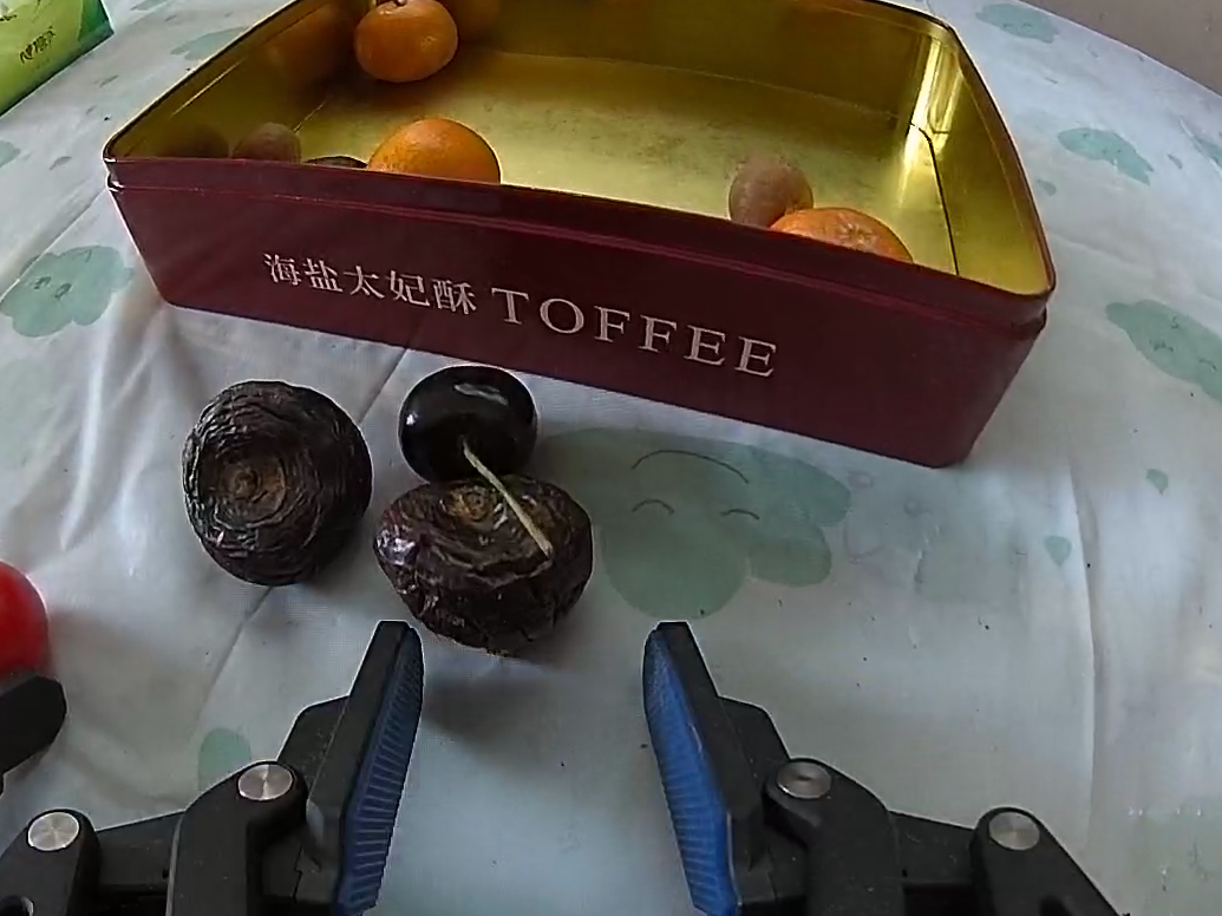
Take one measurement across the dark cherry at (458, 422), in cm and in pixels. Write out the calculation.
Actual size ~ 2.7 cm
Edges: (398, 430), (536, 413)
Size in pixels = sqrt((536 - 398)**2 + (430 - 413)**2) = 139 px
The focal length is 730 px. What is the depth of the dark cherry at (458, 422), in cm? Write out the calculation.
Distance = focal length * actual size / size in pixels = 730 * 2.7 / 139 = 14.2 cm
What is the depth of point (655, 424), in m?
0.16
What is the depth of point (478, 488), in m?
0.13
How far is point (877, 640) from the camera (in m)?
0.13
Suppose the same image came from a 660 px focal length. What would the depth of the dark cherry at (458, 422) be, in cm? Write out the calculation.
Distance = focal length * actual size / size in pixels = 660 * 2.7 / 139 = 12.8 cm
